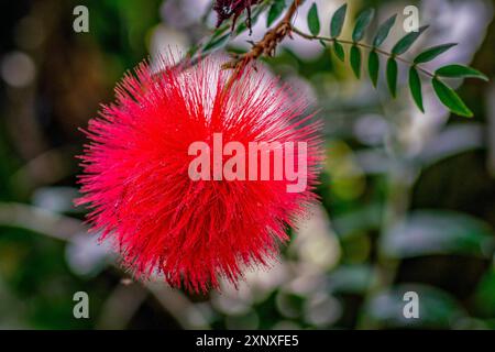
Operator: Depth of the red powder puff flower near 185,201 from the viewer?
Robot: The red powder puff flower near 185,201 appears at a camera distance of 10.6 inches.
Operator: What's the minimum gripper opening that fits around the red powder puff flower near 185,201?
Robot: The true width of the red powder puff flower near 185,201 is 2.7 inches.
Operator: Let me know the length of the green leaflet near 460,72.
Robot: The real-world length of the green leaflet near 460,72 comes to approximately 0.6 inches.
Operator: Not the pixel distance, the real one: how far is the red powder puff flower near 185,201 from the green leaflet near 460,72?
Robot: The real-world distance between the red powder puff flower near 185,201 and the green leaflet near 460,72 is approximately 3.5 inches.
